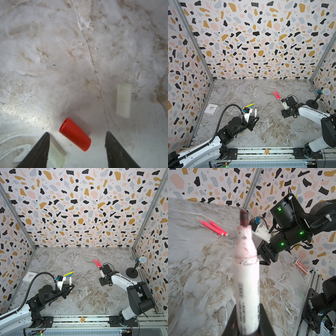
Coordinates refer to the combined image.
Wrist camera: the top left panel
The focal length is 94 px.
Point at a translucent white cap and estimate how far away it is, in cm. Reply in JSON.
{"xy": [123, 100], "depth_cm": 11.7}
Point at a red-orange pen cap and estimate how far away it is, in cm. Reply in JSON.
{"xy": [75, 134], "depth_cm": 11.0}
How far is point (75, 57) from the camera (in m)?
0.113
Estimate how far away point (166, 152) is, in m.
0.128
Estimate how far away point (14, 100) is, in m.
0.115
